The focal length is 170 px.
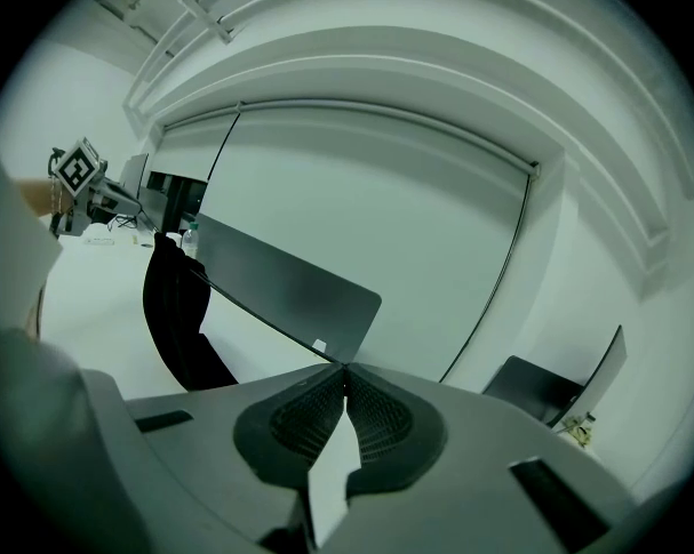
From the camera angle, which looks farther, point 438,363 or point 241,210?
point 241,210

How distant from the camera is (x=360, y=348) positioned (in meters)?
0.730

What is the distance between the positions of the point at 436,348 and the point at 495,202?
2.175ft

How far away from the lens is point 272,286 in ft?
1.659

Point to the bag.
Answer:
(177, 313)

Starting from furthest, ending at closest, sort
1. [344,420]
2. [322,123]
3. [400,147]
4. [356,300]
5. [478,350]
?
[322,123] → [400,147] → [478,350] → [356,300] → [344,420]

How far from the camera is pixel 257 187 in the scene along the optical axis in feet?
2.625

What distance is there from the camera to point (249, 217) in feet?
2.697

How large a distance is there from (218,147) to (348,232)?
116.0 centimetres

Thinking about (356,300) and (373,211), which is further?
(373,211)

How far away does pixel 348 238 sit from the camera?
70.3cm

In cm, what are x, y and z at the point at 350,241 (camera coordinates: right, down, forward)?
(1.4, -14.6, 70.2)

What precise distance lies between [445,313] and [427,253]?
0.841 feet

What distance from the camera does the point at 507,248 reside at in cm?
55.2

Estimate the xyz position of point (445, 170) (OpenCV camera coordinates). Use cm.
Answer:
(39.8, -43.6, 58.7)

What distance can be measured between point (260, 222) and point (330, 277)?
1.961ft

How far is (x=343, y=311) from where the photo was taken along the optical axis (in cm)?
45.7

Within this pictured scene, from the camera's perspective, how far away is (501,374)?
370 millimetres
